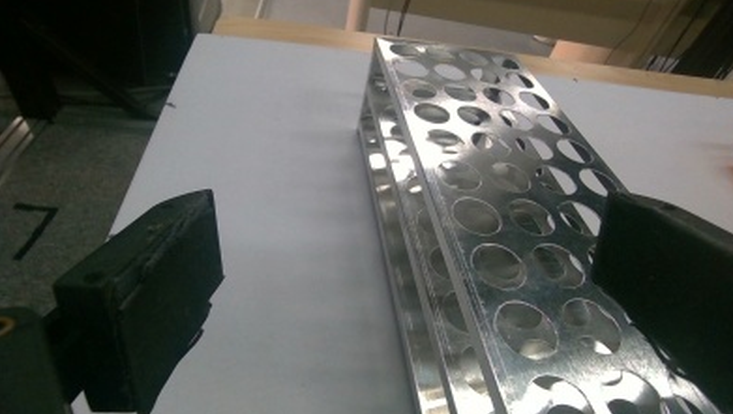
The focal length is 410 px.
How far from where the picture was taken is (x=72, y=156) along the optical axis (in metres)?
1.129

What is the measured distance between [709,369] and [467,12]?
1.589 m

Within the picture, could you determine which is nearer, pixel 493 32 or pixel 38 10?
pixel 38 10

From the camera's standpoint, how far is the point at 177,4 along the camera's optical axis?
1.230 m

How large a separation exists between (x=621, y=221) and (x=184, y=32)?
1.493 m

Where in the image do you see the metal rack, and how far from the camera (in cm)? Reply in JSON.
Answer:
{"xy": [492, 208], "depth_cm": 16.0}

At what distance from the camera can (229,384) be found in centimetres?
16.7

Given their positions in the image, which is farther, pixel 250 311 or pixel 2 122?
pixel 2 122

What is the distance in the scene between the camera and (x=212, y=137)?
0.275m

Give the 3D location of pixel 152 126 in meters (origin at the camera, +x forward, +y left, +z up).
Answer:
(1.277, 0.678, 0.256)

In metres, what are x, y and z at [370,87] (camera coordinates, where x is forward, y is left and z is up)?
(0.270, -0.002, 0.080)

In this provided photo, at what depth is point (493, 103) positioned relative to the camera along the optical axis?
222 mm

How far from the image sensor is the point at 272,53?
0.373 m

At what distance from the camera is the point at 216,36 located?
0.377 meters

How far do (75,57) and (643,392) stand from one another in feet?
4.795

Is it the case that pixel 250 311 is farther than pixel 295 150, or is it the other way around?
pixel 295 150

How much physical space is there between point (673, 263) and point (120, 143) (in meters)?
1.385

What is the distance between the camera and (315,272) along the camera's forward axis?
21.3 centimetres
